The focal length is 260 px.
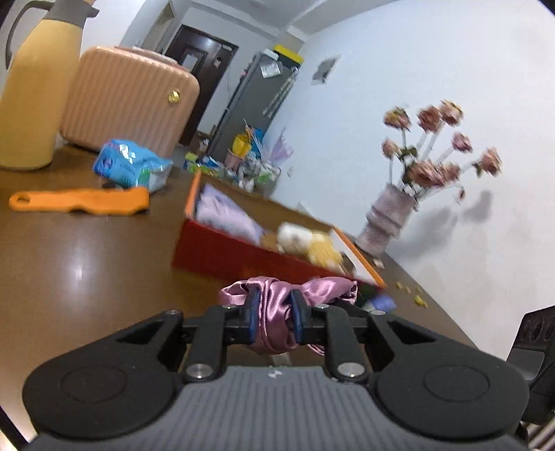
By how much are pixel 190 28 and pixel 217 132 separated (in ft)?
8.290

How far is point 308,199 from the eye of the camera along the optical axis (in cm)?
175.7

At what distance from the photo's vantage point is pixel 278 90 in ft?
9.340

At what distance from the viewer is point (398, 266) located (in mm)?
922

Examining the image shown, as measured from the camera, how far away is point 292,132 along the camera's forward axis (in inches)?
92.27

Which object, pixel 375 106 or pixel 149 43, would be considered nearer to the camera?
pixel 375 106

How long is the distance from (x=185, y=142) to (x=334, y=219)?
3.903 metres

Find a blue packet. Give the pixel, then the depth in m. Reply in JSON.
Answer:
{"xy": [131, 167], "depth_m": 0.404}

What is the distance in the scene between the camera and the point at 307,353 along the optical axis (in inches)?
10.99

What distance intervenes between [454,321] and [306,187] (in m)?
1.357

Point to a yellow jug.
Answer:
[38, 97]

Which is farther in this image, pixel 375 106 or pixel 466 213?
pixel 375 106

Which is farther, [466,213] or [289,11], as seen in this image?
[289,11]

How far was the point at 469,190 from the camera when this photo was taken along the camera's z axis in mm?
744

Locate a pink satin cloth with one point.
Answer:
(326,288)

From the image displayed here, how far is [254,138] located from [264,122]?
0.549 m

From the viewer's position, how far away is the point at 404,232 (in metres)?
0.981

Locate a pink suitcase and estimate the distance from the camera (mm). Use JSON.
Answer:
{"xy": [128, 101], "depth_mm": 433}

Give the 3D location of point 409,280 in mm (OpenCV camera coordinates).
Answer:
(468, 170, 820)

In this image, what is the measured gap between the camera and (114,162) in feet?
1.298

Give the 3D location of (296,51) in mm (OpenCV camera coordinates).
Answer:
(284, -2615, 3114)
